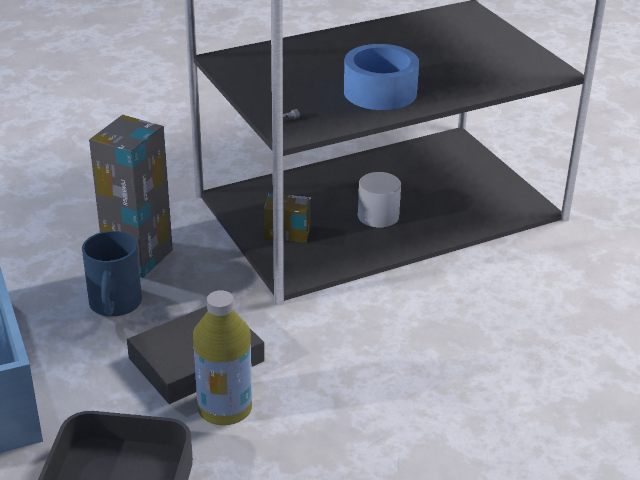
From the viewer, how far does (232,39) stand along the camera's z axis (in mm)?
2224

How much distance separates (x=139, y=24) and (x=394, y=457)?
1.246 metres

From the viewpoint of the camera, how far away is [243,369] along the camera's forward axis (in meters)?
1.330

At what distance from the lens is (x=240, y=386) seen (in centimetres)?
134.0

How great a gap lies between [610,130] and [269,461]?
0.952 metres

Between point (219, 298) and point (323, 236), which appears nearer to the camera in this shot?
point (219, 298)

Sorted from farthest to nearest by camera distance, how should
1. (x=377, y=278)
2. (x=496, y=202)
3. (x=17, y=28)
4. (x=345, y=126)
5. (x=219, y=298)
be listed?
(x=17, y=28), (x=496, y=202), (x=377, y=278), (x=345, y=126), (x=219, y=298)

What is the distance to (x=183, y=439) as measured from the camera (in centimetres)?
131.6

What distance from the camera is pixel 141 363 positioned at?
4.677 feet

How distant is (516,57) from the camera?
1644 millimetres

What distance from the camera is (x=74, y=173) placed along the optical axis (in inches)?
71.60

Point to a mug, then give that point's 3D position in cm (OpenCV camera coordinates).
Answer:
[113, 277], at (-26.8, 4.9, 149.2)

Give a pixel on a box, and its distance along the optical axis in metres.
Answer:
[133, 186], 1.511 metres

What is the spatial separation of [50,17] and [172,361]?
44.32 inches

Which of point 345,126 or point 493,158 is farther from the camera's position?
point 493,158

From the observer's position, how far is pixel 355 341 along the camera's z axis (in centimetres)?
149.4

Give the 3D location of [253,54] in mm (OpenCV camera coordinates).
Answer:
(-95, -265, 1640)

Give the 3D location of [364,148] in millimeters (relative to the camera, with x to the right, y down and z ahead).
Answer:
(73, -151, 1895)

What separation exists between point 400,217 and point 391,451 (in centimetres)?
47.4
